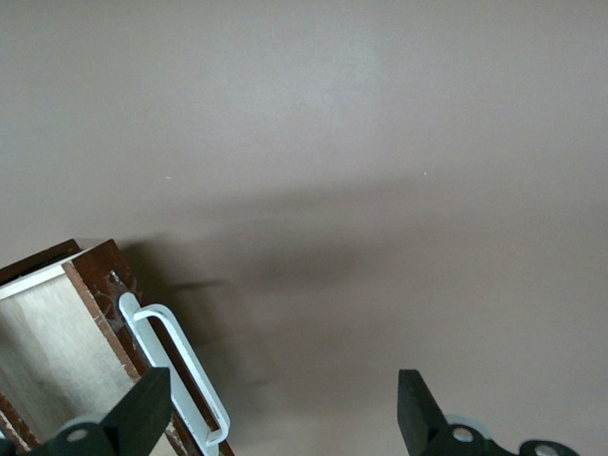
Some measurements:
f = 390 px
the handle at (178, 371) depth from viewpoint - 43.7 centimetres
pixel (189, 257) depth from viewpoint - 53.3 centimetres
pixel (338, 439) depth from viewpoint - 61.4 centimetres
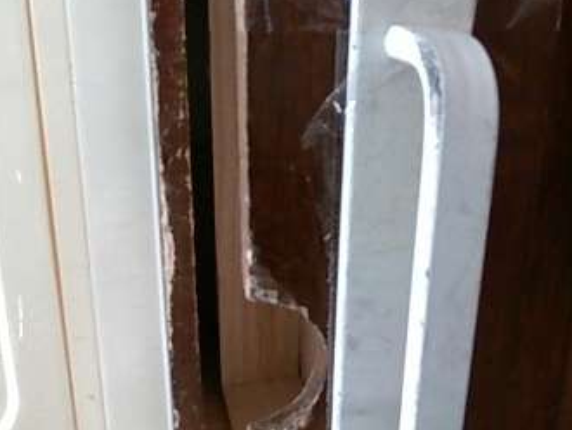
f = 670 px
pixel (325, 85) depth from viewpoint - 15.7 centimetres
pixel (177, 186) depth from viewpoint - 28.6 centimetres
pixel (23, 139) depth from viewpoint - 28.1 centimetres
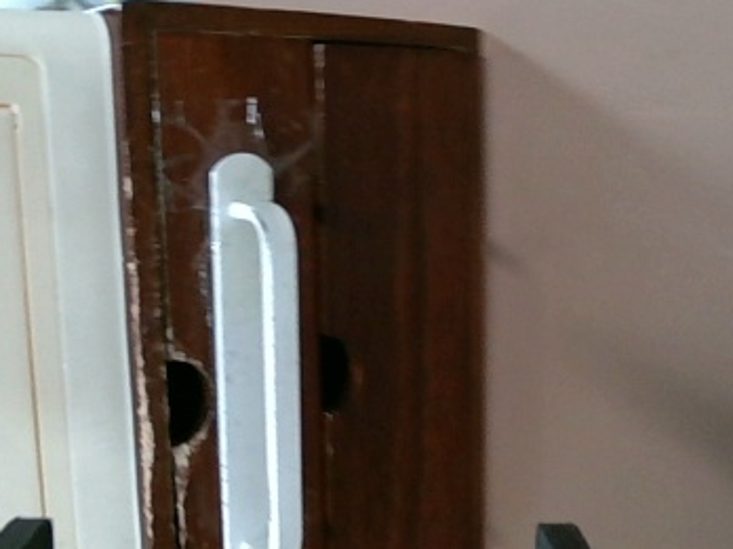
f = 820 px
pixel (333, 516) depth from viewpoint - 42.8 centimetres
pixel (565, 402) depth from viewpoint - 44.4 centimetres
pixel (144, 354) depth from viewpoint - 34.6 centimetres
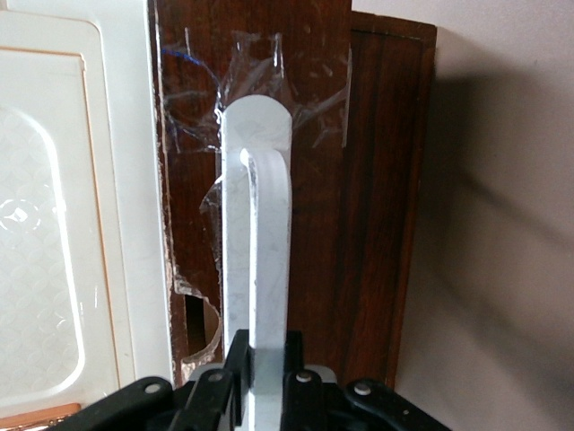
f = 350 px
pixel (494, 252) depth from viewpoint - 23.4 centimetres
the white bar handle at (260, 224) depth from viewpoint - 12.6 centimetres
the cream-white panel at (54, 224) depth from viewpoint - 23.9 centimetres
